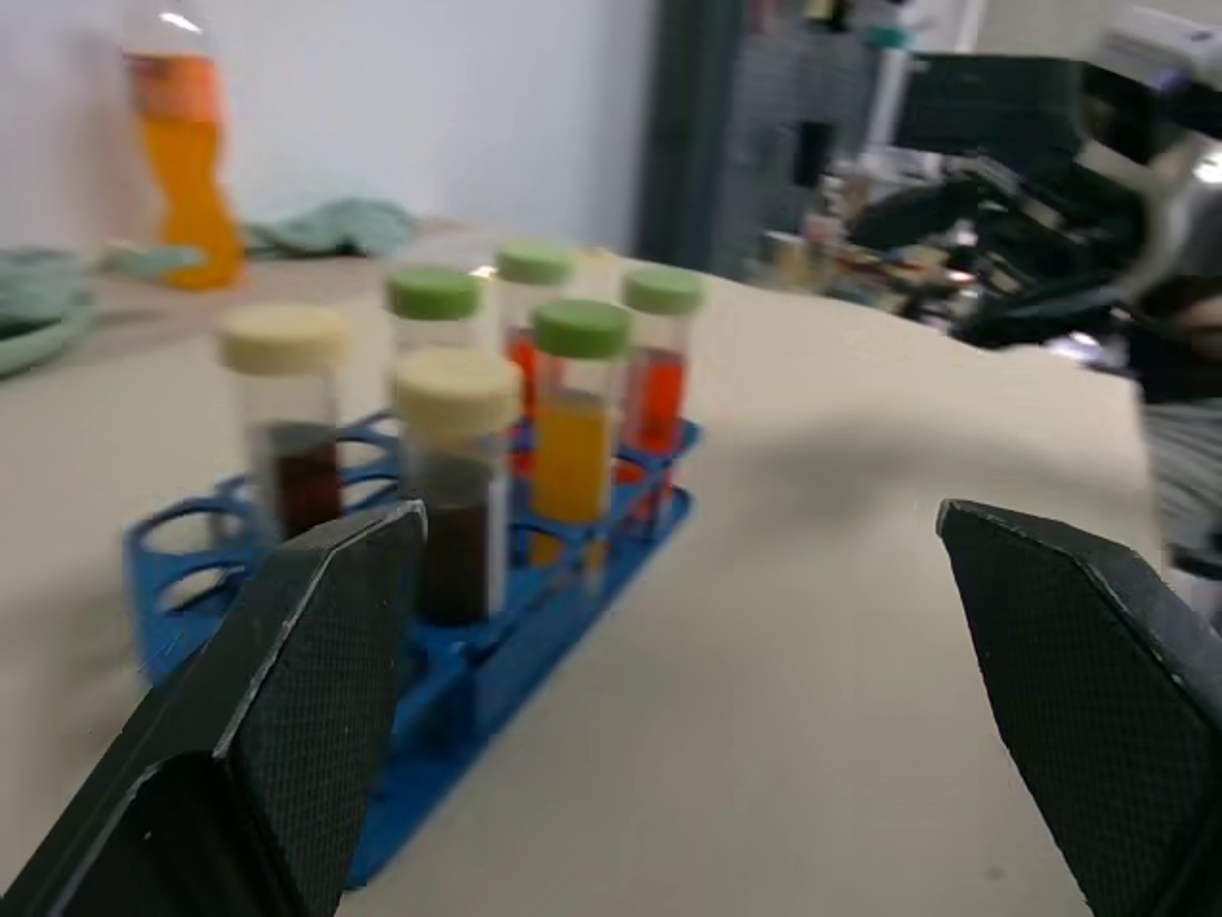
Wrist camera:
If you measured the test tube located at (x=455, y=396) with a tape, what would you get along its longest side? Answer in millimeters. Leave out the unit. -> 84
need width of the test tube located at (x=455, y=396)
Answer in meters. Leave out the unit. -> 0.031
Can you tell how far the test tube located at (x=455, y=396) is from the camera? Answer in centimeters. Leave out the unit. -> 21.2
